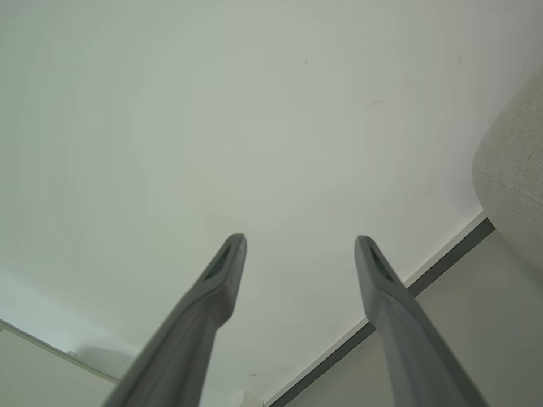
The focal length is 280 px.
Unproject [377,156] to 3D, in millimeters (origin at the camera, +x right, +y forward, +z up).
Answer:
(236, 607, 105)

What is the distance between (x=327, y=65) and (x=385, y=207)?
13.33 inches

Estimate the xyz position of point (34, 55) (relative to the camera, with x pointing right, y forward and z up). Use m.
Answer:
(-0.497, 0.636, 0.311)

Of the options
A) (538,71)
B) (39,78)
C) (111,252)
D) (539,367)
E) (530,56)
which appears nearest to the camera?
(538,71)

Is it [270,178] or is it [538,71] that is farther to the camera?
[270,178]

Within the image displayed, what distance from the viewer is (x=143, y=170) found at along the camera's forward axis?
0.706m

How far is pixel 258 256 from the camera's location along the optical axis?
0.751 meters

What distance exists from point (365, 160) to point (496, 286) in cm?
40.5

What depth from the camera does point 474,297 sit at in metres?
0.568

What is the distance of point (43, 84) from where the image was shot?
2.158ft

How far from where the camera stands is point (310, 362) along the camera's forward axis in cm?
88.5

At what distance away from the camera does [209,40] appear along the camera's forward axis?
1.891 feet

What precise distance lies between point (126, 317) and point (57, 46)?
75.1 cm

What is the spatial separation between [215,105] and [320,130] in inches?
9.01

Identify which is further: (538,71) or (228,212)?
(228,212)

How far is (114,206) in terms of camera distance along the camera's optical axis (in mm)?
756

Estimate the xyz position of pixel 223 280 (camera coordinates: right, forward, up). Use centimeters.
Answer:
(-1.5, 8.6, -2.4)

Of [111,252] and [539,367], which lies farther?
[111,252]

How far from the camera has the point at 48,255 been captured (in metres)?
0.854

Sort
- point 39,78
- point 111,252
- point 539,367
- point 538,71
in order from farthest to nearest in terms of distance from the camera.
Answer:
point 111,252, point 39,78, point 539,367, point 538,71

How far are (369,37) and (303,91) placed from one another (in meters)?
0.157

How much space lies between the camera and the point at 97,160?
2.340 ft

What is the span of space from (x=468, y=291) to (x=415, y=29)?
57.8 centimetres
